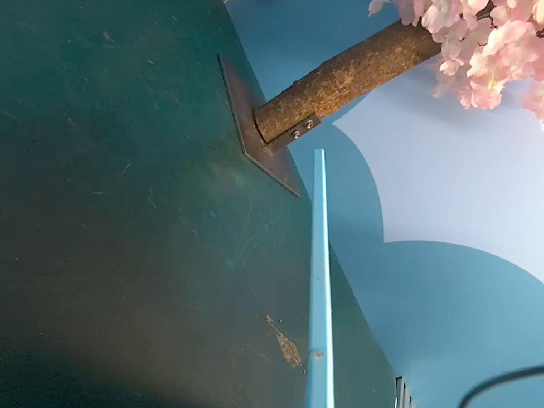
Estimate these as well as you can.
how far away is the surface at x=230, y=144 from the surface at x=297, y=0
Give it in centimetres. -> 30.8 centimetres
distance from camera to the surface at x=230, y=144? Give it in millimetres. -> 435 millimetres
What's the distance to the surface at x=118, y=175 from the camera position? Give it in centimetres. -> 26.5 centimetres
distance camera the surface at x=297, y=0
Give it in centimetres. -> 62.9 centimetres
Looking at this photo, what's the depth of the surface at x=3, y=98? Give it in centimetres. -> 22.2 centimetres
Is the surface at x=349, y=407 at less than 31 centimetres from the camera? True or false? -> False
